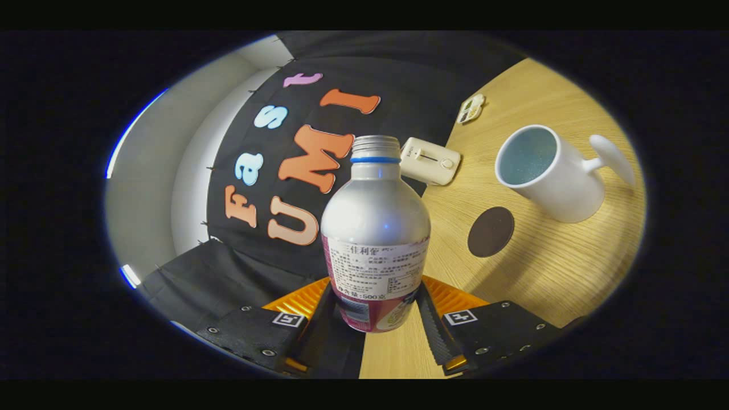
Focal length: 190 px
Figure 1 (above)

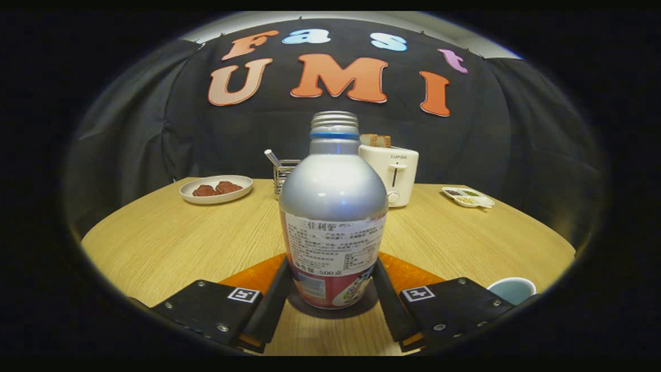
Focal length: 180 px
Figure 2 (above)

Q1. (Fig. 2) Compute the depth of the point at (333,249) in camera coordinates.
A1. About 9.9 cm

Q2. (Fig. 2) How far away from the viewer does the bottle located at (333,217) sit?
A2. About 9.3 cm

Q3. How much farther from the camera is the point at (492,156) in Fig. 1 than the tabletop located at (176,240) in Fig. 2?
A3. 6.9 cm

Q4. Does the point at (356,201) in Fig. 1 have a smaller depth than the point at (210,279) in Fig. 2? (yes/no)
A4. Yes

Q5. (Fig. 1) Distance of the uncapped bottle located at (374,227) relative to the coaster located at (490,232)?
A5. About 24.2 cm

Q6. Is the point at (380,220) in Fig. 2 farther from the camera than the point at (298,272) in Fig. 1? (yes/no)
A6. No

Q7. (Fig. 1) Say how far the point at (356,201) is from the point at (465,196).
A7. About 34.7 cm

